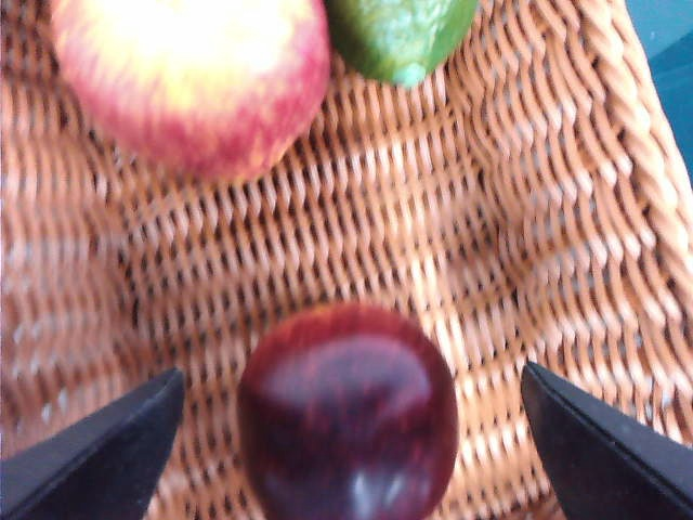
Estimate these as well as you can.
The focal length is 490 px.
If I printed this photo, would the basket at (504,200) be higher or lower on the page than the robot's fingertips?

The basket at (504,200) is higher in the photo.

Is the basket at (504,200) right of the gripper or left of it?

Confirmed: right.

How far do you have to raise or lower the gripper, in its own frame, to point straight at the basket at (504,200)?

It's 0.030 metres up.

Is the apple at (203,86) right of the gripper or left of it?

Confirmed: left.

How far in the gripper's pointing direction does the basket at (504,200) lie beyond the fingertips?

Close to 0.064 metres.

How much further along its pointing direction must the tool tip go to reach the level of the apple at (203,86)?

Something like 0.015 metres.

